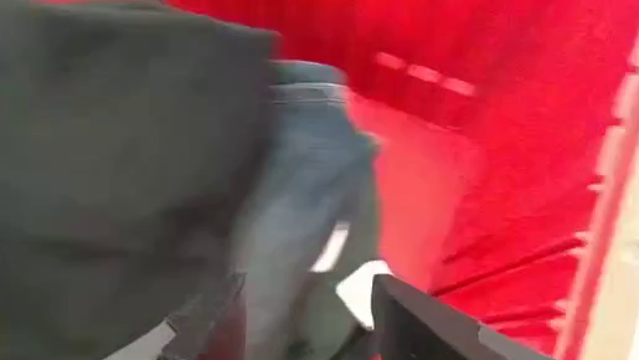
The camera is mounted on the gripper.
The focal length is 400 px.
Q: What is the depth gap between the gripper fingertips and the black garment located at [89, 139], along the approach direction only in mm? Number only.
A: 121
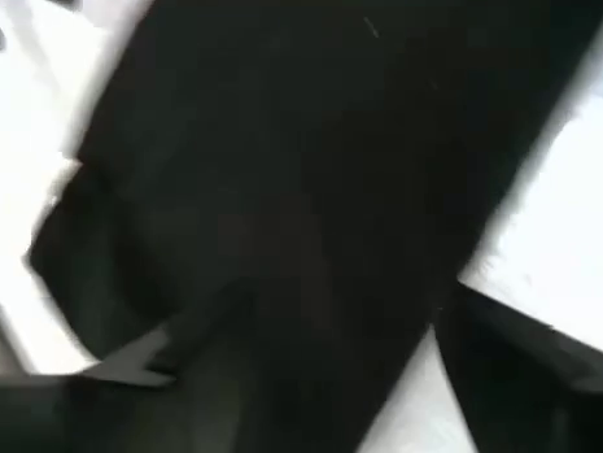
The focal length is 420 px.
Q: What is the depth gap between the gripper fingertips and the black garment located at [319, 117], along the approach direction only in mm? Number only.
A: 130
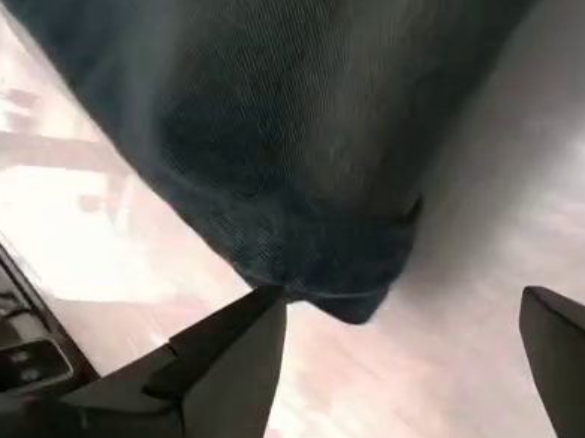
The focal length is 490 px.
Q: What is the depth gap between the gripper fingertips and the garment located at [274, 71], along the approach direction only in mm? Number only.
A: 41
